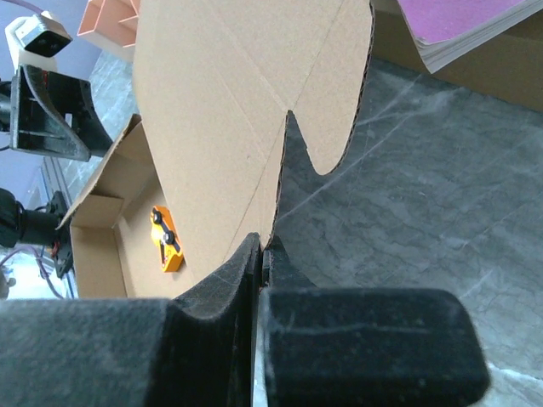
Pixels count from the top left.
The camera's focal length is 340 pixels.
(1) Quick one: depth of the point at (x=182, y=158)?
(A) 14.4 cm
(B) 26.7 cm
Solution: B
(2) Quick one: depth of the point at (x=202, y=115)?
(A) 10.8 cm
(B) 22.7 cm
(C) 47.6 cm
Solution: B
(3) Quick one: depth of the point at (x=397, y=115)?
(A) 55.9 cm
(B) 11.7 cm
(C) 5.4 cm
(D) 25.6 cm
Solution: D
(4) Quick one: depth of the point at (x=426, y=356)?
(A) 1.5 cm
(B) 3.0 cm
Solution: B
